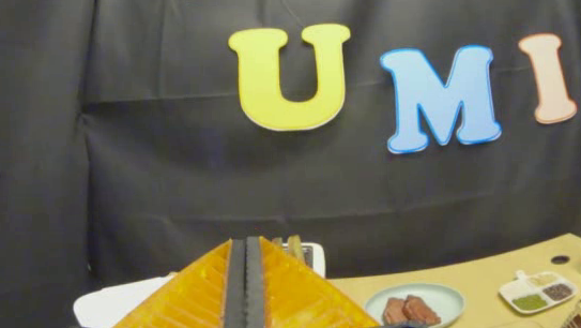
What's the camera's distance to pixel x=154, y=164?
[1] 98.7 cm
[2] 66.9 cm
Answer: 1
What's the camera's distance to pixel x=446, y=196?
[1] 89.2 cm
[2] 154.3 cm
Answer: 1
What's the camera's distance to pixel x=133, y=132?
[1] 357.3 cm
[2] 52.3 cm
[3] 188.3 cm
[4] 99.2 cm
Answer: 4
